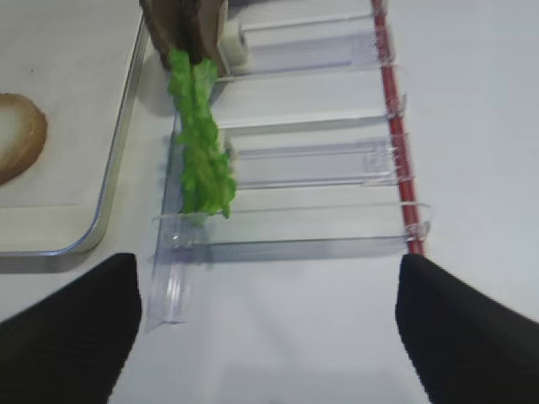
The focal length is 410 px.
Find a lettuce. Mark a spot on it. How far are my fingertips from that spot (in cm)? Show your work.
Where the fingertips would meet: at (270, 273), depth ≈ 12.2 cm
Lettuce: at (208, 184), depth ≈ 24.3 cm
Forward = object depth - fingertip depth = 24.3 - 12.2 = 12.1 cm
Right of the fingertips ≈ -3.7 cm
Down from the fingertips ≈ -2.8 cm
Distance = sqrt(forward^2 + right^2 + down^2) = sqrt(12.1^2 + (-3.7)^2 + (-2.8)^2) = 13.0 cm
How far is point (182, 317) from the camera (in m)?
0.282
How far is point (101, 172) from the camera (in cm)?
34.7
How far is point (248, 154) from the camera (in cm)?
33.4
